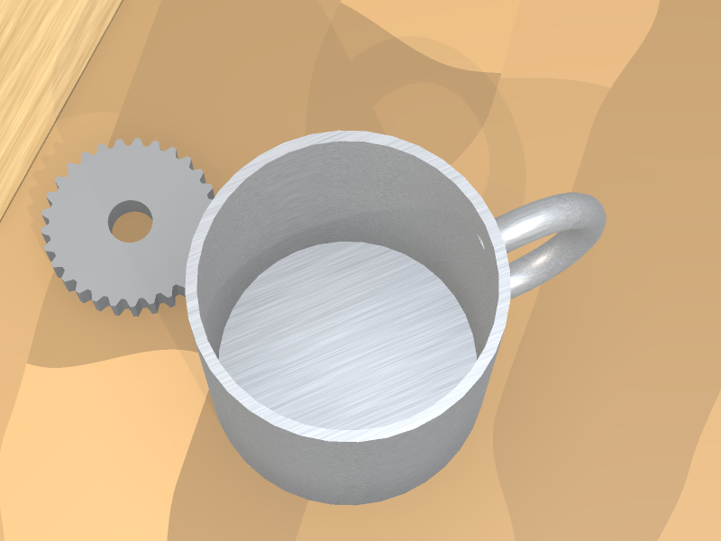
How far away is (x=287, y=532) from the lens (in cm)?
55.2

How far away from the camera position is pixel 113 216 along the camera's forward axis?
57.5cm

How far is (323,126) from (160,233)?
0.063 metres

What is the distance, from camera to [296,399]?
0.560 meters

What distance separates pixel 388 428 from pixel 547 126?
15.5cm

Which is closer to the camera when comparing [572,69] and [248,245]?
[248,245]

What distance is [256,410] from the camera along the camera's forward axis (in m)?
0.472

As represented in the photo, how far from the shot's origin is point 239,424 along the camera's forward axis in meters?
0.505

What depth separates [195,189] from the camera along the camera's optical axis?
572 millimetres

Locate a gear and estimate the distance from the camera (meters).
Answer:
(113, 197), 0.571 meters

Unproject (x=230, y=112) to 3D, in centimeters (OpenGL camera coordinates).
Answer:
(-4.1, 5.0, -59.1)

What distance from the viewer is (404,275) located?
57.2 cm

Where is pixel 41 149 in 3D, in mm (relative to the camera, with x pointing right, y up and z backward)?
(-99, 38, -587)

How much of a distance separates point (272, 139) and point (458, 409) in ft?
0.455

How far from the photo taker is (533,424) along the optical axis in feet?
1.845

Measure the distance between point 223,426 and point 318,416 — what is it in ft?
0.093

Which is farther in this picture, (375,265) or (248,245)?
(375,265)
